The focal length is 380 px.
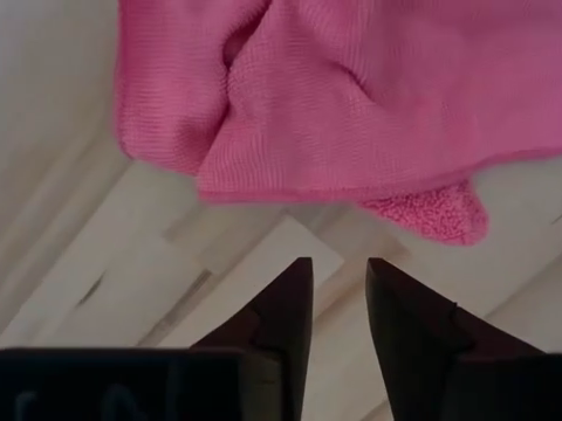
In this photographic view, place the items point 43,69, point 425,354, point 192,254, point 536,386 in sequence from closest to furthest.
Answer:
point 536,386, point 425,354, point 43,69, point 192,254

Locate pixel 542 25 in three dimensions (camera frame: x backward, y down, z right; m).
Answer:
(-0.153, -0.079, 0.112)

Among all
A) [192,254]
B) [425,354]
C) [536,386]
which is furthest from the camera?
[192,254]

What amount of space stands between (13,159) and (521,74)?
23.2 centimetres

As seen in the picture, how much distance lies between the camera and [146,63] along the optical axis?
0.493 feet

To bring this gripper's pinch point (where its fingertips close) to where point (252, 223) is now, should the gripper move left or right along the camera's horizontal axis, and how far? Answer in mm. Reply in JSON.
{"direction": "left", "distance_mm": 32}

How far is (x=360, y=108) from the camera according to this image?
0.14 m

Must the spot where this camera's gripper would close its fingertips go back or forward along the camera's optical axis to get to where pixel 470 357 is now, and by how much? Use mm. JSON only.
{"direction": "back", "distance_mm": 54}

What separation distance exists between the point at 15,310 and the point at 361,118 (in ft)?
0.66

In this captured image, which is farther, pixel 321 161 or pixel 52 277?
pixel 52 277

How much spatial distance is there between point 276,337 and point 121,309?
0.17 metres

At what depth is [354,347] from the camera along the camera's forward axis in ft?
0.72

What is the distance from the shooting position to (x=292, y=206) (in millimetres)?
188

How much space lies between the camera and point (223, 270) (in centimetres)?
20.1

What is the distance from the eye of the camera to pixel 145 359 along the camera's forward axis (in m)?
0.04

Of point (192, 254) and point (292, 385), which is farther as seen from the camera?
point (192, 254)

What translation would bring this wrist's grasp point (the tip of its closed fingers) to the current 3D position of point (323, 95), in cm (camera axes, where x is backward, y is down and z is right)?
(-3.7, -6.4, -0.2)

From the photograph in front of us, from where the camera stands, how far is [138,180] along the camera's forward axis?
7.21 inches

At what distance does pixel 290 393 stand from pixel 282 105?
0.10 meters

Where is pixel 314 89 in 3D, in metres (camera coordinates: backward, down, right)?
(-0.145, -0.046, 0.013)

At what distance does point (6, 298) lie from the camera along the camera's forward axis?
20.5 cm

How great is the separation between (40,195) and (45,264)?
0.122 feet

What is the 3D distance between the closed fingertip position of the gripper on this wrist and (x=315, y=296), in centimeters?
10.2

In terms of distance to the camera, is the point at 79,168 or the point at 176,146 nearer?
the point at 176,146

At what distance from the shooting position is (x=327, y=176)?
152 millimetres

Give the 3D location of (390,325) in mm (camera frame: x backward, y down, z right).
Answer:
(-87, 27, 26)

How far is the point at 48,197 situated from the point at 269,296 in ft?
0.50
